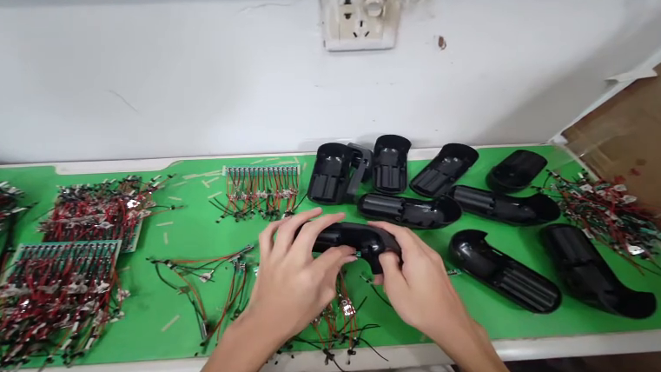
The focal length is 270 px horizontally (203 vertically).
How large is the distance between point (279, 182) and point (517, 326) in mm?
390

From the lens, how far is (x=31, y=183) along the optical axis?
0.482m

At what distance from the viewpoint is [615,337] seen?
0.312 metres

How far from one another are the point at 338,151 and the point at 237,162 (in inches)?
7.01

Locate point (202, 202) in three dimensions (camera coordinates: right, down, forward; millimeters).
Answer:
(-200, 32, 439)

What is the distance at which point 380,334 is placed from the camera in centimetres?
31.4

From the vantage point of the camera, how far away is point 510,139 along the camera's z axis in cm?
50.9

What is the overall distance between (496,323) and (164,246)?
1.437 ft

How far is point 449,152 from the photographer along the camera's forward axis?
45.3 cm

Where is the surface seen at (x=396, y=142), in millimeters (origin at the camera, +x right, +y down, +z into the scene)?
(112, -99, 458)

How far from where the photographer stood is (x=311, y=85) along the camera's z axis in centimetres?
38.5

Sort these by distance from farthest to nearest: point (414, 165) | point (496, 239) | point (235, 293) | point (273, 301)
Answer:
point (414, 165)
point (496, 239)
point (235, 293)
point (273, 301)

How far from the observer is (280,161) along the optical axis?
48.1 centimetres

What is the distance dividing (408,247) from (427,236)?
11.9 cm

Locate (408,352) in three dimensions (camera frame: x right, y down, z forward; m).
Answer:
(0.085, 0.237, 0.307)

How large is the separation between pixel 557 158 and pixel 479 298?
35.5 cm

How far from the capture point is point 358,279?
1.164ft

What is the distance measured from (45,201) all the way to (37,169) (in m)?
0.115

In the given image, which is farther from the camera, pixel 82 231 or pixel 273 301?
pixel 82 231

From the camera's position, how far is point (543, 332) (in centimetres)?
31.3

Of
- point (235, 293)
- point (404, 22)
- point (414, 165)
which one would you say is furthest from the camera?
point (414, 165)

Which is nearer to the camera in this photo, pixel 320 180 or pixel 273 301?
pixel 273 301

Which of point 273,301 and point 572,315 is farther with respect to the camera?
point 572,315
